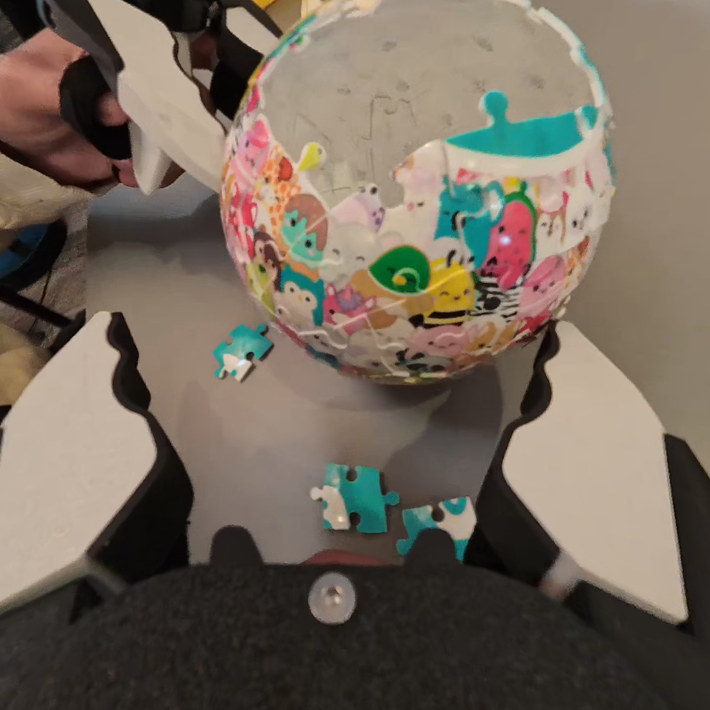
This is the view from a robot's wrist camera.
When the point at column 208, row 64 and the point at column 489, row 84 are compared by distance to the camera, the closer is the point at column 489, row 84.
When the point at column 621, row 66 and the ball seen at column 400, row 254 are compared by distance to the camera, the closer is the ball seen at column 400, row 254.
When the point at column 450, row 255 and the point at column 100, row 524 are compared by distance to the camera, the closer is the point at column 100, row 524.
